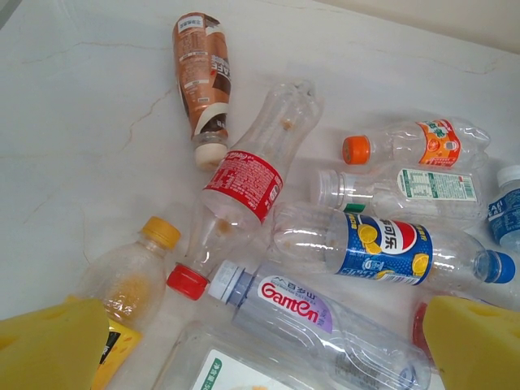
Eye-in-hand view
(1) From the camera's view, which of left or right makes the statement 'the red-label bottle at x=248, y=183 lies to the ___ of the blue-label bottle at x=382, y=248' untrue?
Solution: right
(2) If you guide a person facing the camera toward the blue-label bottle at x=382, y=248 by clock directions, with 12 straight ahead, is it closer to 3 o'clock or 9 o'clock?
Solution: 9 o'clock
